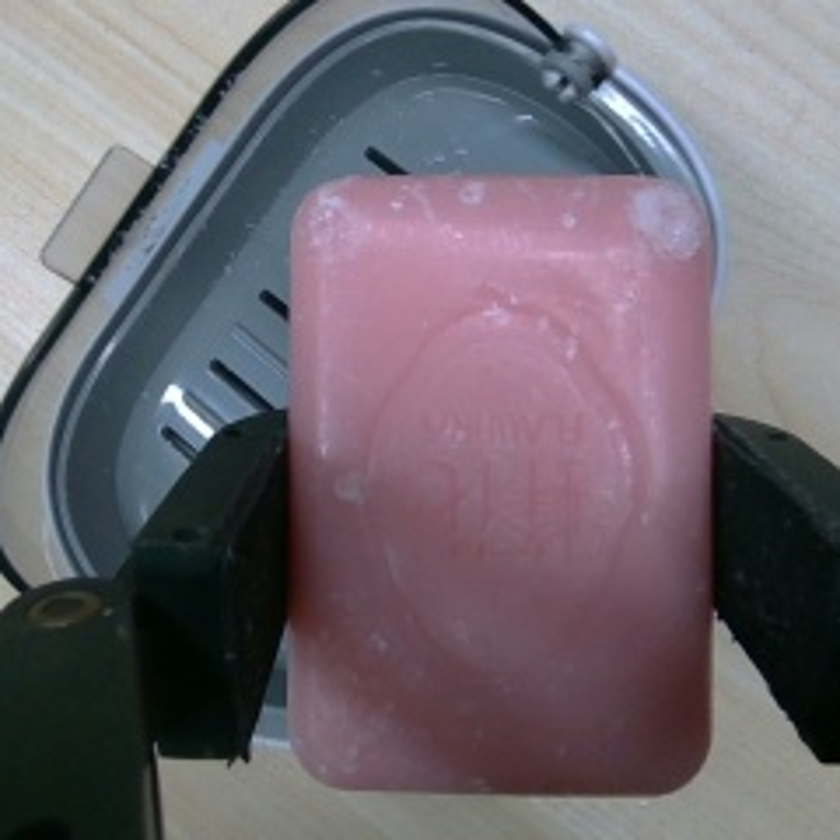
[request] Relative to the camera, where is the pink soap bar? Axes are x forward, y right, z up; units are m.
[reply] 0.084, 0.008, 0.014
